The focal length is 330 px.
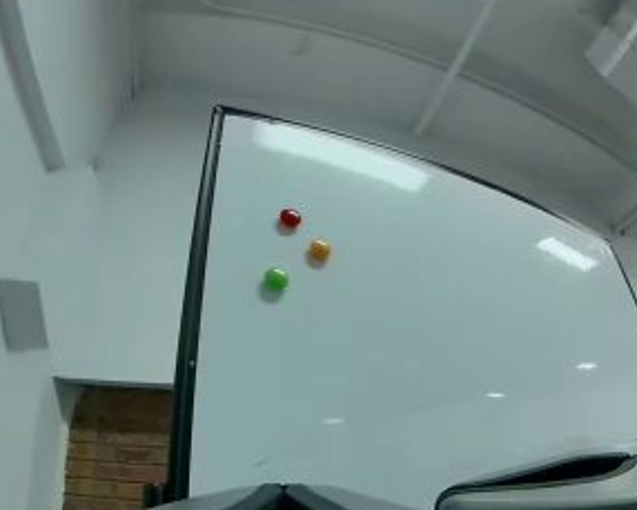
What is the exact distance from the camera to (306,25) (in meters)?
1.619

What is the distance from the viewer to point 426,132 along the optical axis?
7.121 ft

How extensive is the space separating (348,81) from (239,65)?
59.9 centimetres

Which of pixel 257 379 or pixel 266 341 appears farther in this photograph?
pixel 266 341

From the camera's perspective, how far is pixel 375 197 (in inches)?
21.52

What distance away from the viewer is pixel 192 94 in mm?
1743

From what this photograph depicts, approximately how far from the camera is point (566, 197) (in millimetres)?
2531

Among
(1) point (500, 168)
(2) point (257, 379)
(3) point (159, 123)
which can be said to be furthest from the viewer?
(1) point (500, 168)

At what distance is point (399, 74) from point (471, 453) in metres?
1.989

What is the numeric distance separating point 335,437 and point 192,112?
1.761 metres

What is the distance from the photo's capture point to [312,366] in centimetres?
33.9

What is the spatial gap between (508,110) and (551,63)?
45.5cm

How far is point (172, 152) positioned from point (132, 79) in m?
0.574

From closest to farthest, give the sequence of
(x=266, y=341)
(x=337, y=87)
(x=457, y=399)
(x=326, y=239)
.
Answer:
(x=266, y=341) → (x=457, y=399) → (x=326, y=239) → (x=337, y=87)

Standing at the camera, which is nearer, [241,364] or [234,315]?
[241,364]

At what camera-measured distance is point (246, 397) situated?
295mm

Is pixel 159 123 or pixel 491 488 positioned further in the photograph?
pixel 159 123

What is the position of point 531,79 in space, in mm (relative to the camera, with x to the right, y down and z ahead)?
(1398, -1202, 2030)

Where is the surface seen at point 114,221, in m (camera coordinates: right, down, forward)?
(-0.755, -0.151, 1.145)

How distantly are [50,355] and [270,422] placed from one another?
2.948ft

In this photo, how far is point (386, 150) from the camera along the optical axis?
64.7 cm

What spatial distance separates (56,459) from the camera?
70.0cm

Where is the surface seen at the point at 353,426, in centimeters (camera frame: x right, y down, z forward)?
(3.9, 17.4, 31.5)
